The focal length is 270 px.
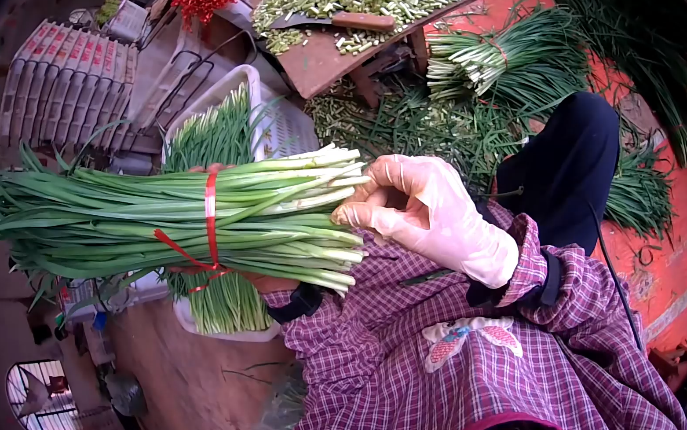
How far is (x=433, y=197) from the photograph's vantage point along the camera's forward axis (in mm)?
184

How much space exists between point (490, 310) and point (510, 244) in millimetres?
152

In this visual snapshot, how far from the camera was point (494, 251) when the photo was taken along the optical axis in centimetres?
18.6

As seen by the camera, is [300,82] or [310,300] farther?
[300,82]

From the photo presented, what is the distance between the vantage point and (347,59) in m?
0.419

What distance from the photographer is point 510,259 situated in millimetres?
182

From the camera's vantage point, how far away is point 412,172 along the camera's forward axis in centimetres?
19.0

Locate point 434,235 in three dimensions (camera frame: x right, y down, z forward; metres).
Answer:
(0.066, 0.015, 0.188)

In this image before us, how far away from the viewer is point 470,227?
0.606ft

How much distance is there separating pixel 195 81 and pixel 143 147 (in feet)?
2.766

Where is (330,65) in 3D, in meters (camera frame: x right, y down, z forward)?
(-0.025, -0.269, 0.432)

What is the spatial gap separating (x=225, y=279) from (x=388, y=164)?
1.630 ft

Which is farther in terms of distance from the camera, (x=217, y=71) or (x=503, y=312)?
(x=217, y=71)

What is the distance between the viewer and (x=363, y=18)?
372 mm

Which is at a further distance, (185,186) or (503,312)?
(503,312)

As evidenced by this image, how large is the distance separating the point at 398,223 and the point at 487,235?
2.89 inches

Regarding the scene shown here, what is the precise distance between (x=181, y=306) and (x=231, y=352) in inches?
21.84

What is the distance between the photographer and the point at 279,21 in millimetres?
474

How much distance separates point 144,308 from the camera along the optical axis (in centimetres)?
167.0

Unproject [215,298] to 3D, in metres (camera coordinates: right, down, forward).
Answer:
(-0.303, 0.194, 0.566)

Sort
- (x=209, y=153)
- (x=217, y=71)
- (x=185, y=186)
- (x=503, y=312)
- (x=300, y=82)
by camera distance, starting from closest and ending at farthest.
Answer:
(x=185, y=186), (x=503, y=312), (x=300, y=82), (x=209, y=153), (x=217, y=71)

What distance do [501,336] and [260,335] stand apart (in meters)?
0.494

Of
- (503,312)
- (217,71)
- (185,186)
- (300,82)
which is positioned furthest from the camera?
(217,71)
